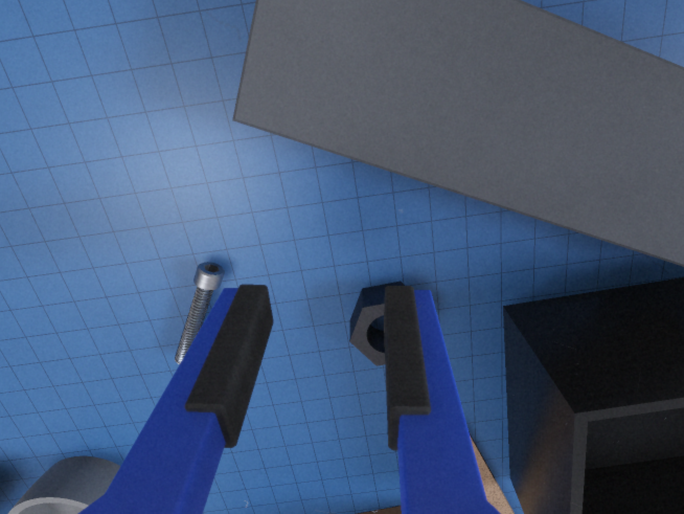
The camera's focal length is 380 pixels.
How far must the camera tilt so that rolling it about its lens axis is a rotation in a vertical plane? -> 65 deg.
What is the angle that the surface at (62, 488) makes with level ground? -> 88 deg.
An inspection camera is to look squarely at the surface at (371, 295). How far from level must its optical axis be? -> 0 deg.
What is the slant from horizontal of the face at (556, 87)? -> 0 deg.
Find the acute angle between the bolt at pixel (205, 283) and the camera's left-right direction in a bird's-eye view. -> 68 deg.
